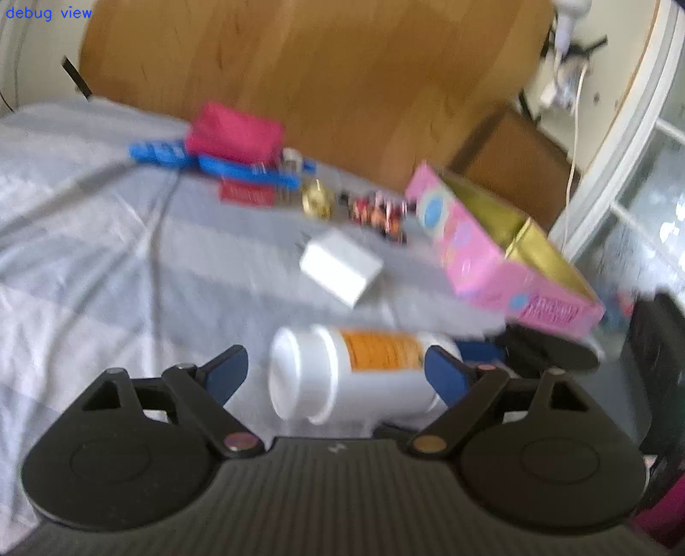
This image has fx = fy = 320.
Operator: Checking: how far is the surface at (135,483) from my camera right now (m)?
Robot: Roughly 0.041 m from the viewpoint.
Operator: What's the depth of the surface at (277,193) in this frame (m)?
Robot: Approximately 0.318 m.
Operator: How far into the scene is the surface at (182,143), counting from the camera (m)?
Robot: It's about 0.296 m away.
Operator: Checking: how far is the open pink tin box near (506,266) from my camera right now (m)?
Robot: 0.285 m, roughly.
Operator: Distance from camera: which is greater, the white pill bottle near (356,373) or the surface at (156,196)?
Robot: The surface at (156,196) is the farther one.
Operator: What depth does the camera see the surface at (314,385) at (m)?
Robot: Depth: 0.131 m.
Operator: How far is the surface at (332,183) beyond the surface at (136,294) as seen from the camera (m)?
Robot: It's 0.270 m deeper.
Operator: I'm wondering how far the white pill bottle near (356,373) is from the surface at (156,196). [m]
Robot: Around 0.223 m, point to point.
